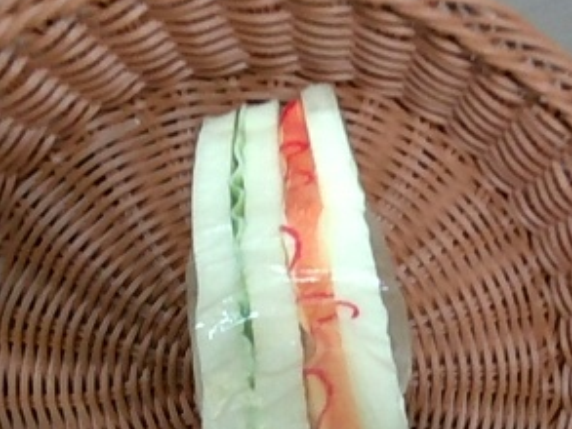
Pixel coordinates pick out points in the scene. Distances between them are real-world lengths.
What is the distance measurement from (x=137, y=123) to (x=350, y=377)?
12.9 cm

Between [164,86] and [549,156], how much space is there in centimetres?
13.4

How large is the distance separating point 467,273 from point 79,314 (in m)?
0.139

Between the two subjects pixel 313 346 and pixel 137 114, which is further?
pixel 137 114

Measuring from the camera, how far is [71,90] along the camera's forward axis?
0.260 metres

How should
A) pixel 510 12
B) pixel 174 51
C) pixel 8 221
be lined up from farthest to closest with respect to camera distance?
pixel 8 221 → pixel 174 51 → pixel 510 12

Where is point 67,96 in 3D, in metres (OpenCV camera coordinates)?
(-0.071, -0.039, 0.261)

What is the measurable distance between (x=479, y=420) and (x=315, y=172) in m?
0.120

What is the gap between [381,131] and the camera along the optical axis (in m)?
0.268

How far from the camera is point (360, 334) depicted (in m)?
0.198

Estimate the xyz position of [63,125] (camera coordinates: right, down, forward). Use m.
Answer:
(-0.075, -0.030, 0.270)

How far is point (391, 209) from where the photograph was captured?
26.7 centimetres

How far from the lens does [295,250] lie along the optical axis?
209 millimetres

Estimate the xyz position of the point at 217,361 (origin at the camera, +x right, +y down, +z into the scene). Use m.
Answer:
(-0.017, 0.038, 0.200)

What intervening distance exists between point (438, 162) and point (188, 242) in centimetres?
9.3

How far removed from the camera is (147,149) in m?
0.274

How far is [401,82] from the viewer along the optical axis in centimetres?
26.0

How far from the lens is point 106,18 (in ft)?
0.779

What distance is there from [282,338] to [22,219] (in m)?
0.126

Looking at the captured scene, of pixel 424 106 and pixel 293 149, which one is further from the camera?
pixel 424 106

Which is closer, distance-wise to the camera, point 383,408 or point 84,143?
point 383,408

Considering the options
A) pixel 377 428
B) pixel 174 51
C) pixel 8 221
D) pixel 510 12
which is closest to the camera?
pixel 377 428

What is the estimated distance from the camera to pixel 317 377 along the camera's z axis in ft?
0.637
